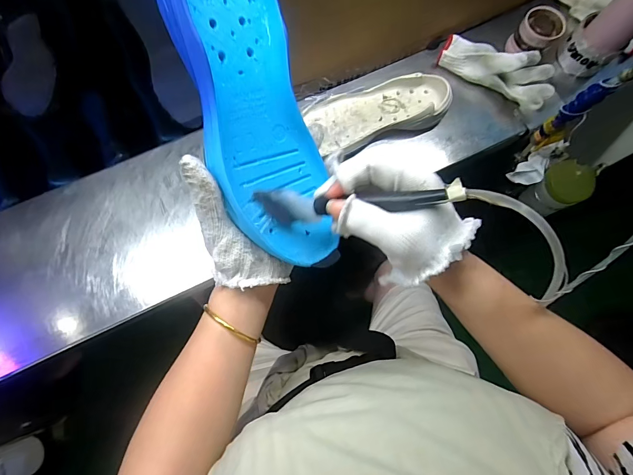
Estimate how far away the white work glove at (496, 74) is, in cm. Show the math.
Edges: (448, 37), (554, 94)
Physical size ≈ 20.2 cm
Size in pixels = √((554 - 448)² + (94 - 37)²) = 120 px
Focal length ≈ 350 px
Distance from the camera = focal length · physical size / size in pixels = 350 · 20.2 / 120 = 58.9 cm
